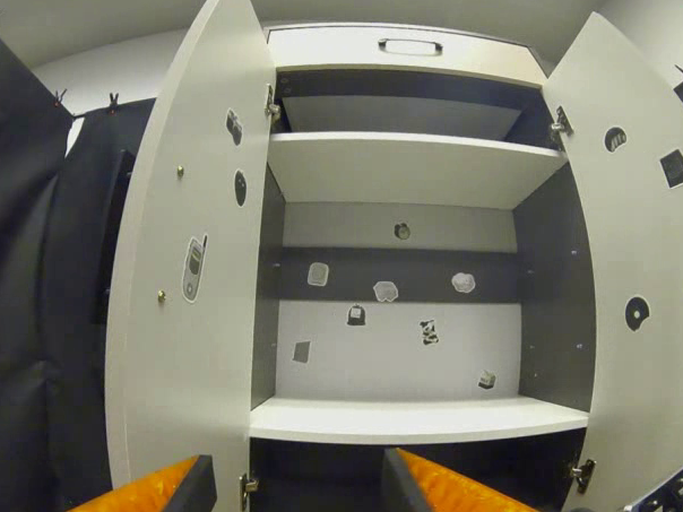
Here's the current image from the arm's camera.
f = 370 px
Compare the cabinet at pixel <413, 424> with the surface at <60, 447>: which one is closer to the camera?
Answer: the cabinet at pixel <413, 424>
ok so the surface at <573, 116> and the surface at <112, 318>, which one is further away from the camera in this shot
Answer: the surface at <573, 116>
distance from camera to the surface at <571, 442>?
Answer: approximately 43.8 cm
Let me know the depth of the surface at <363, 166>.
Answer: approximately 66.0 cm
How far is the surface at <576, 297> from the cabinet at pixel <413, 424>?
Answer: approximately 36.3 cm
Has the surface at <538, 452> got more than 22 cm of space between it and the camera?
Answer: yep
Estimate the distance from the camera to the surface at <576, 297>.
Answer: approximately 52.3 cm
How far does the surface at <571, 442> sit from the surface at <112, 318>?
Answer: approximately 66.4 cm
